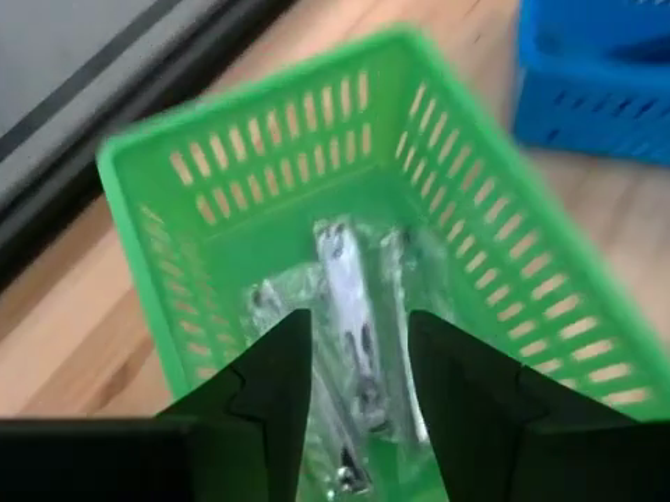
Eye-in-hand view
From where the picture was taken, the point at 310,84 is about 15 cm away.
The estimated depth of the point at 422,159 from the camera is 17 cm.
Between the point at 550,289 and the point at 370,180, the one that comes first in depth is the point at 550,289.
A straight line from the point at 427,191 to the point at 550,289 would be 6 cm long.
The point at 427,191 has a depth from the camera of 17 cm.
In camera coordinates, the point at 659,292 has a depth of 17 cm.
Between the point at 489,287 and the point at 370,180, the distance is 6 cm.
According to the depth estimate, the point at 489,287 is 16 cm from the camera.
